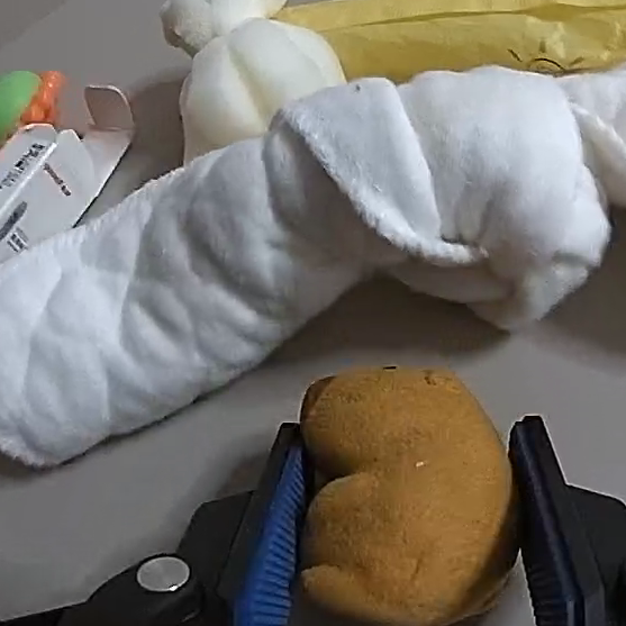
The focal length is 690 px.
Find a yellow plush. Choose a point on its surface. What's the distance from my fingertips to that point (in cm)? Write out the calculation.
Where the fingertips would meet: pixel (416, 462), depth ≈ 12.9 cm
Yellow plush: pixel (411, 515), depth ≈ 9.6 cm
Ahead = object depth − fingertip depth = 9.6 − 12.9 = -3.3 cm
Right of the fingertips ≈ -0.1 cm
Down from the fingertips ≈ -0.1 cm
Distance = √(ahead² + right² + down²) = √((-3.3)² + (-0.1)² + (-0.1)²) = 3.3 cm
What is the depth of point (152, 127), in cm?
21.5
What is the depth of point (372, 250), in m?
0.124
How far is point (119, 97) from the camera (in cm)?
20.9
